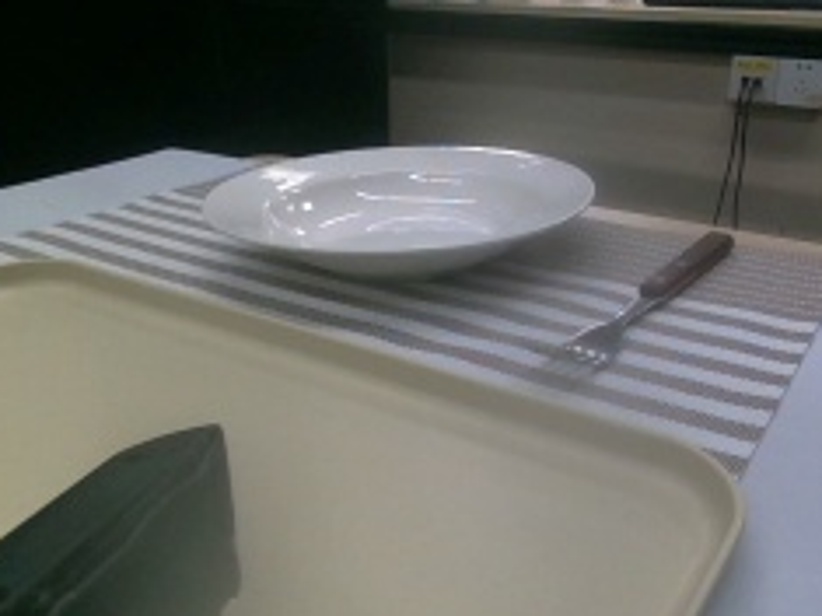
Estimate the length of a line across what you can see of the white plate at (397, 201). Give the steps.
True size ≈ 19.4 cm
Opposite edges: (204, 211), (582, 211)
Apparent size = 582 - 204 = 378 px
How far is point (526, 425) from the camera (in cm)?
26.2
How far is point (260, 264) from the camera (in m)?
0.415
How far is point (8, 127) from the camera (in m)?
0.772
